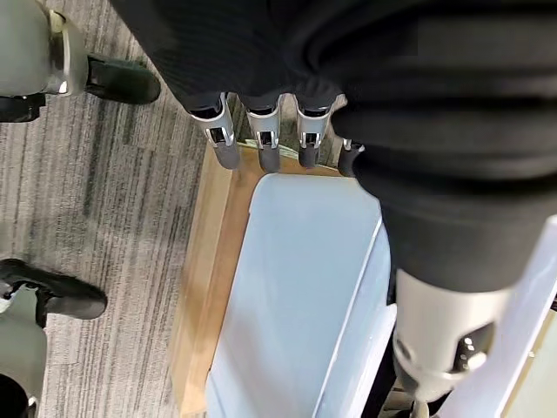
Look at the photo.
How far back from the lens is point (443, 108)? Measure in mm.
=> Close to 46 millimeters.
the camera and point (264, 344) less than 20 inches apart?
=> yes
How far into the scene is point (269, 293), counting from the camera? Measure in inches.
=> I'd say 14.3 inches.
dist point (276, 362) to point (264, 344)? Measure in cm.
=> I'd say 3.7 centimeters.
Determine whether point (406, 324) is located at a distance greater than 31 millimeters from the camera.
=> yes
